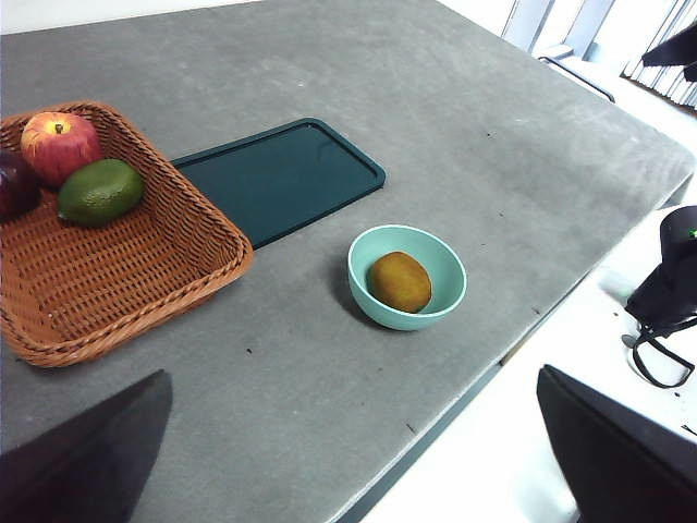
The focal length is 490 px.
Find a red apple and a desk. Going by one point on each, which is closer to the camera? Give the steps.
Red apple: pixel (60, 145), depth ≈ 46.5 cm
Desk: pixel (457, 131), depth ≈ 78.7 cm
Depths: 46.5 < 78.7
Answer: red apple
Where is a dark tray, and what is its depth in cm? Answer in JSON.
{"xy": [278, 175], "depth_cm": 61.5}
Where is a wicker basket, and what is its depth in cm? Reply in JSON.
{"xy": [132, 283], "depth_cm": 45.5}
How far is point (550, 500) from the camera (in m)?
0.407
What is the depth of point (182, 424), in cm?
38.8
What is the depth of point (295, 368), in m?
0.442
